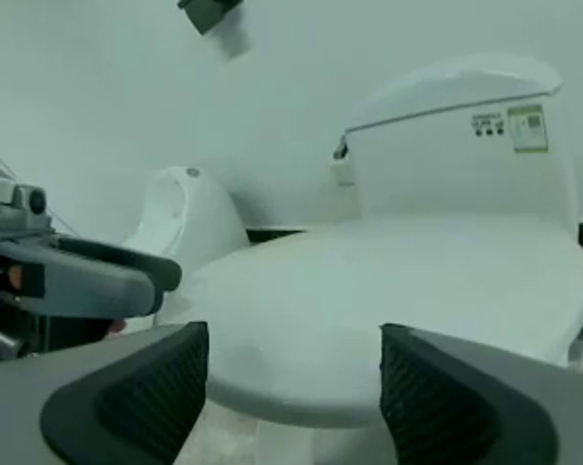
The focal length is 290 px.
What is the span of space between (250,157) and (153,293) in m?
1.069

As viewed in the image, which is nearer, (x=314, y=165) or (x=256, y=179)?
(x=314, y=165)

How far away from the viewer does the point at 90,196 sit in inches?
55.46

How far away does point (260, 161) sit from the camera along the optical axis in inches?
45.70

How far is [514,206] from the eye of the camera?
0.395 meters

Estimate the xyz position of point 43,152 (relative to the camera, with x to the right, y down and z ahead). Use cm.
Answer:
(-130.3, -36.4, 121.2)

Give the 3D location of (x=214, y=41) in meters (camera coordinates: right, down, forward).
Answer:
(-0.277, -0.661, 0.862)

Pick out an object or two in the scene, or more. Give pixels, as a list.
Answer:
- lid (407, 285)

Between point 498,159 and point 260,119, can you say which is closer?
point 498,159

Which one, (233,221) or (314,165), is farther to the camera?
(233,221)

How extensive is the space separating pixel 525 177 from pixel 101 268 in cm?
51.4

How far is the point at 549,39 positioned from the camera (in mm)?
417

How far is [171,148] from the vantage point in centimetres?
144.8

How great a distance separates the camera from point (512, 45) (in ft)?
1.544

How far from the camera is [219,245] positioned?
1088mm

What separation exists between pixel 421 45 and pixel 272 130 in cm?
59.2

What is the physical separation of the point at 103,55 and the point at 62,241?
1.642m

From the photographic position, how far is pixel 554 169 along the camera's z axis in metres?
0.325
